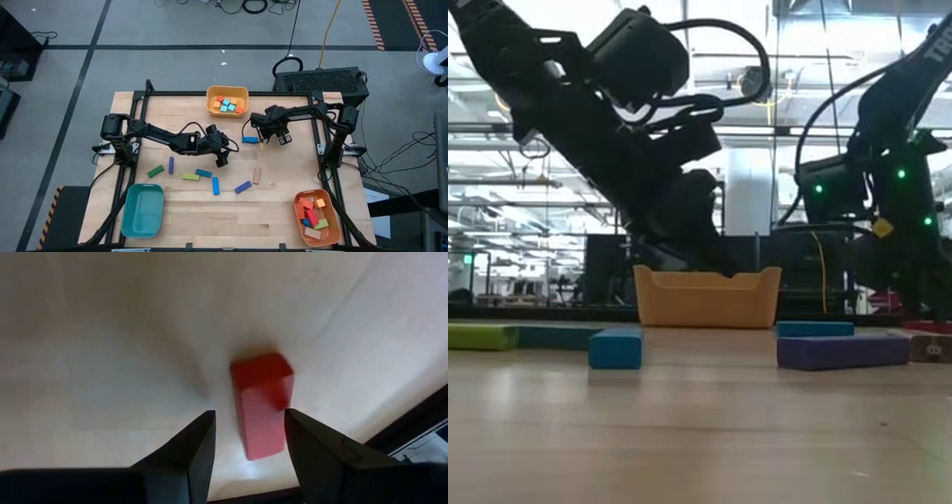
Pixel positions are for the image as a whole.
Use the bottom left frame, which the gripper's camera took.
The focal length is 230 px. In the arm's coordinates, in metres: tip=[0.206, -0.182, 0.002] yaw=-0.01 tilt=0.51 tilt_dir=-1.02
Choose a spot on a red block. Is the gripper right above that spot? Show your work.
Red block: pixel (260, 403)
Where the gripper would land: (247, 418)
Error right in the picture ~ 0.005 m
Error up in the picture ~ 0.010 m
Picture right, in the arm's axes = (cos(yaw), sin(yaw)) = (cos(-0.01), sin(-0.01)) = (1.000, -0.010)
Picture up, in the arm's axes = (-sin(yaw), cos(yaw)) = (0.010, 1.000)
Move = error right * picture right + error up * picture up = 0.005 * (1.000, -0.010) + 0.010 * (0.010, 1.000) = (0.005, 0.010) m
New position = tip + move = (0.206, -0.182) + (0.005, 0.010) = (0.211, -0.172) m
Length of the move = sqrt(0.005**2 + 0.010**2) = 0.011 m
Lined up (within 0.02 m)? 0.011 < 0.02, so yes
